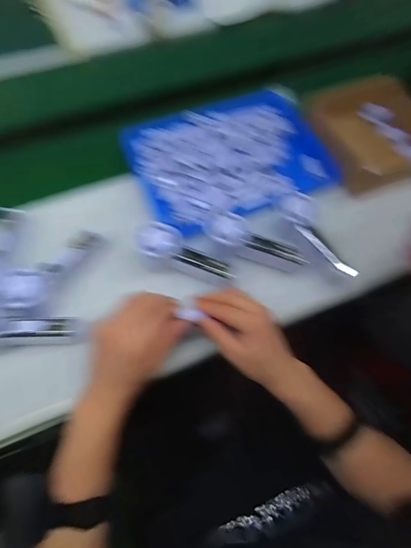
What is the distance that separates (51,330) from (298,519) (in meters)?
0.389

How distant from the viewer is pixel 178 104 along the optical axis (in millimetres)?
742

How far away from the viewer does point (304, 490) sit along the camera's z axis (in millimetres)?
436

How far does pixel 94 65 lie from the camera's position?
2.335ft

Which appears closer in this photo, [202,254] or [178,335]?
[178,335]

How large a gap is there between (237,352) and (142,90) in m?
0.672

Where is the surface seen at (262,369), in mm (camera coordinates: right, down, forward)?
(69, 115, 392)

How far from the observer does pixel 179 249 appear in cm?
45.9

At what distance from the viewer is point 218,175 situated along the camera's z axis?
0.539m

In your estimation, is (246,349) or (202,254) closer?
(246,349)

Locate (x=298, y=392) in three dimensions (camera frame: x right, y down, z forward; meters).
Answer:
(0.111, 0.141, 0.386)

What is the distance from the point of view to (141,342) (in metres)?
0.389

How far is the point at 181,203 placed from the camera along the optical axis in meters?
0.529

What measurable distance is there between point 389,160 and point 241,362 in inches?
19.86

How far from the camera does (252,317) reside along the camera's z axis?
39.3 cm

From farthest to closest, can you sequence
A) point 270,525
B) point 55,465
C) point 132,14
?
point 132,14 > point 270,525 > point 55,465

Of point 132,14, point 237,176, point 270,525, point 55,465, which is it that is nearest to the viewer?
point 55,465

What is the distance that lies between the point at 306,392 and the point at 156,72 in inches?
29.19

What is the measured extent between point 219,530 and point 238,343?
0.779ft

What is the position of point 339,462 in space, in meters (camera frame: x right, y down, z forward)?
(0.161, 0.225, 0.391)

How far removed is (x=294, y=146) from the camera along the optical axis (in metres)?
0.576

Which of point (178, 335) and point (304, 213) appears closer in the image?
point (178, 335)

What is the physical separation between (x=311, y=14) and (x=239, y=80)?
36.7cm
